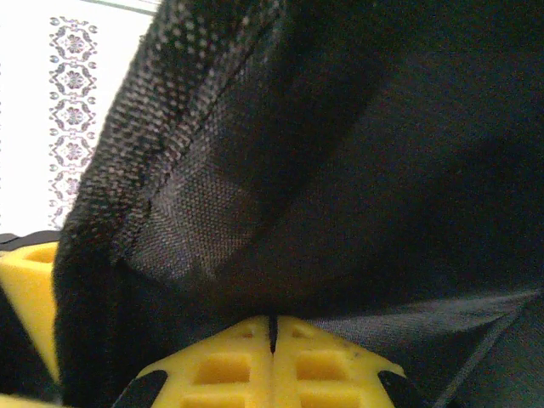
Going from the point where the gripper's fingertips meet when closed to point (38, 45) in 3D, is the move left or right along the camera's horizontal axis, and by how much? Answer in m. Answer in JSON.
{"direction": "left", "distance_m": 0.381}

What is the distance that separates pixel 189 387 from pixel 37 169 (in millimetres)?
630

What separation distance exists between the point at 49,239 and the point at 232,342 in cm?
8.5

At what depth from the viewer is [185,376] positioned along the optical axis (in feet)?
0.204

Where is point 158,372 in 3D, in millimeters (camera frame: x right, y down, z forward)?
(-21, 31, 62)

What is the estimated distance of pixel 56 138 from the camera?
56.0 centimetres

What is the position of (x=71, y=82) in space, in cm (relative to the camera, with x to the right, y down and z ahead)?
(-33.9, -21.1, 56.0)

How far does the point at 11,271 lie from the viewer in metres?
0.099

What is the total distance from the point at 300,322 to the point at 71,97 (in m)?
0.628

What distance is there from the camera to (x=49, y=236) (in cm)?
12.1

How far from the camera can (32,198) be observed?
55.6 centimetres

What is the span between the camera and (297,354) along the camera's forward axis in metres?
0.069

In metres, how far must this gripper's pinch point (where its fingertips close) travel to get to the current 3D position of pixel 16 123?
0.633

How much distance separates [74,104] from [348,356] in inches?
25.33

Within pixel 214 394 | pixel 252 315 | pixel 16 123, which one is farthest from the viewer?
pixel 16 123

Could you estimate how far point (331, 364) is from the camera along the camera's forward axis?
70 millimetres

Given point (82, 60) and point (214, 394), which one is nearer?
point (214, 394)

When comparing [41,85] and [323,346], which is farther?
[41,85]

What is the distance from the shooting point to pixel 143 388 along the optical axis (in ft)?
0.188

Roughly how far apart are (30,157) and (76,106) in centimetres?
11.4

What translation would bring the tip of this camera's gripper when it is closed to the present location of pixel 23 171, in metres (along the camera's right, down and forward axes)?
(-0.412, -0.096, 0.454)

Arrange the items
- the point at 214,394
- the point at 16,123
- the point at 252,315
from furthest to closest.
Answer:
the point at 16,123 → the point at 252,315 → the point at 214,394

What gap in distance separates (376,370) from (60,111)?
2.137 feet

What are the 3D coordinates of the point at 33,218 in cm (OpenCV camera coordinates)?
(-40.3, 1.9, 55.9)

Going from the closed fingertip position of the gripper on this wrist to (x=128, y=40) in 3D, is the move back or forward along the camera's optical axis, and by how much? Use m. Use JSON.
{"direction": "forward", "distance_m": 0.491}

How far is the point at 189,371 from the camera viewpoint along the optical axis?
0.210ft

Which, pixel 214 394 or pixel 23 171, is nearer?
pixel 214 394
